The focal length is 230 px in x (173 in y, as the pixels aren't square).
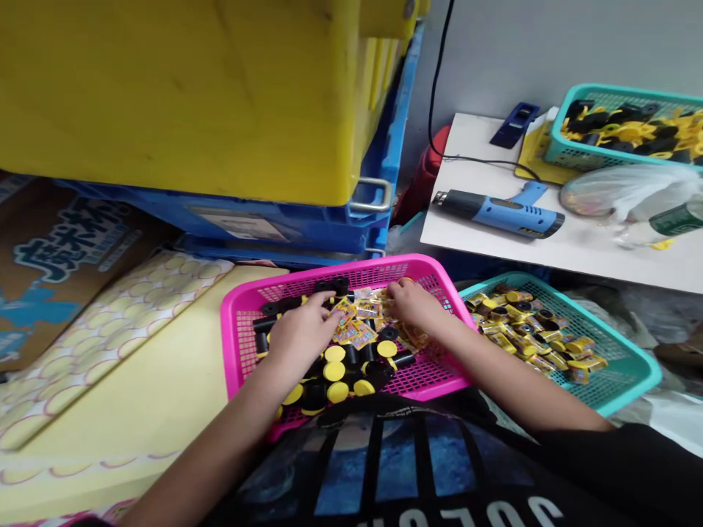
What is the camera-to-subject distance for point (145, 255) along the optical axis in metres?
0.605

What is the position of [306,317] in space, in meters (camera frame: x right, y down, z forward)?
(-0.053, 0.086, 0.279)

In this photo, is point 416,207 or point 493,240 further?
point 416,207

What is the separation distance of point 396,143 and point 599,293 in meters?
0.728

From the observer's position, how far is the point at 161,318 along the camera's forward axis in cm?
40.4

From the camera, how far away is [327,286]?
38.1 cm

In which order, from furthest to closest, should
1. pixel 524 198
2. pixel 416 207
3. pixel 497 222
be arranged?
pixel 416 207 > pixel 524 198 > pixel 497 222

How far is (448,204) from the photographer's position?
461 mm

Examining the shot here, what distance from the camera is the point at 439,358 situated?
1.248 ft

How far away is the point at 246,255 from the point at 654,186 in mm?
782

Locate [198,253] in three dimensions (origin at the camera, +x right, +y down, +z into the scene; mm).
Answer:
(-317, -27, 504)

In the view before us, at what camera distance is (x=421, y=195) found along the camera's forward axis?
2.287 ft

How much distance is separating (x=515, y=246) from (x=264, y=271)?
0.524 meters

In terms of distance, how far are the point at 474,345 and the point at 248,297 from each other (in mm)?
337

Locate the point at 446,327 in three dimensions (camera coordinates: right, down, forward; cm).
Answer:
(13.2, 11.8, 30.8)

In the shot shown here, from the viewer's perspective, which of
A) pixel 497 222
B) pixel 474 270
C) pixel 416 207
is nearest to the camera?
pixel 497 222

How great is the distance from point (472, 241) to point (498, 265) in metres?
0.180

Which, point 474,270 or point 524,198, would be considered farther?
point 474,270

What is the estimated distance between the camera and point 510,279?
572mm

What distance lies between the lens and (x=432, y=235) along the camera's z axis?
468 millimetres

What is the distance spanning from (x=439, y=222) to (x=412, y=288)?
0.210m

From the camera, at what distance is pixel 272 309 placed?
0.401 metres
